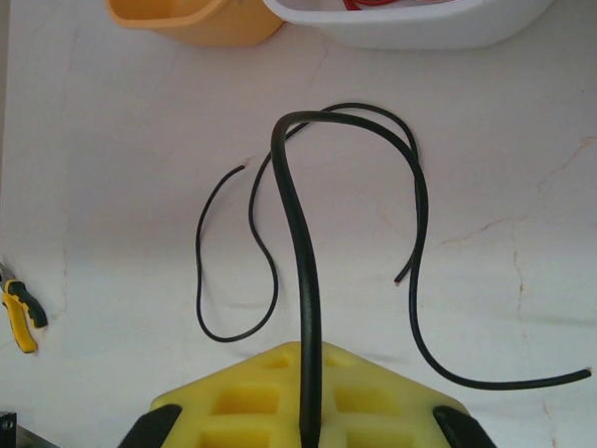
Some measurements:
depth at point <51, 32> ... 51.0 centimeters.
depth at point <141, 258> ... 37.2 centimeters.
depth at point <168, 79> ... 36.4 centimeters.
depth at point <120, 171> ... 40.1 centimeters.
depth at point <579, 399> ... 17.9 centimeters.
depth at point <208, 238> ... 32.2 centimeters.
